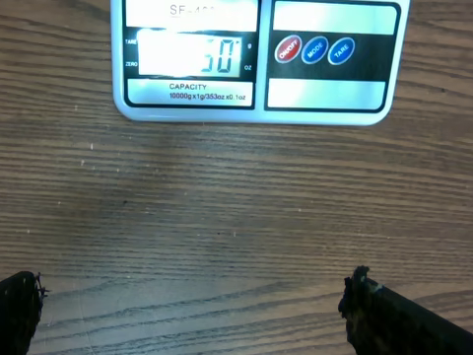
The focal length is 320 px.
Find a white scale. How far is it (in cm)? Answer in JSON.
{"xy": [330, 94], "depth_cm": 17.2}
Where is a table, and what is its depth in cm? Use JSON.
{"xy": [175, 197], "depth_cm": 18.9}
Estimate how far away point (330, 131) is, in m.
0.19
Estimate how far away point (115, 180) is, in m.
0.18
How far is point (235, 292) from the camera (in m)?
0.20
